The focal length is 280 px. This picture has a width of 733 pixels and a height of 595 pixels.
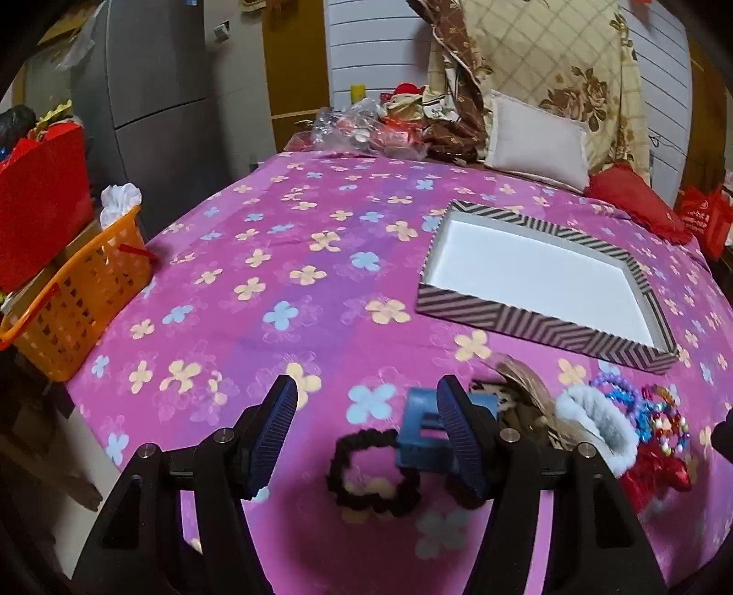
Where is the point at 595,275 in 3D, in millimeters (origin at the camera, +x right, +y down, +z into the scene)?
(340, -48, 315)

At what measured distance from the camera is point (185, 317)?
0.288 meters

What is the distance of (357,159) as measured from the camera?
0.738 meters

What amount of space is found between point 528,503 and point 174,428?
25.7 cm

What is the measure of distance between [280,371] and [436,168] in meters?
0.658

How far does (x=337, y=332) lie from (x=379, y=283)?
3.20 inches

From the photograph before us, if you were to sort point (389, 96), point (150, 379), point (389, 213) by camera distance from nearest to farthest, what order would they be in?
point (150, 379)
point (389, 213)
point (389, 96)

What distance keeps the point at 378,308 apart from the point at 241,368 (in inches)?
5.78

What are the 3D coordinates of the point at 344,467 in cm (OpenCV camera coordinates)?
(-1.6, 11.1, 17.3)

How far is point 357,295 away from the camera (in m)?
0.302

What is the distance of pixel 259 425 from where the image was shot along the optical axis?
81mm

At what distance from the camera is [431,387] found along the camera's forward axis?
218 mm

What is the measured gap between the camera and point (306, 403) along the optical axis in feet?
0.695

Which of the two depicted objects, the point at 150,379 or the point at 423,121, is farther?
the point at 423,121

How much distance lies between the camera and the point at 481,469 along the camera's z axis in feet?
0.218

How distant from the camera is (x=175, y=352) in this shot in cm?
25.0

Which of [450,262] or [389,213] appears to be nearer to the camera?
[450,262]
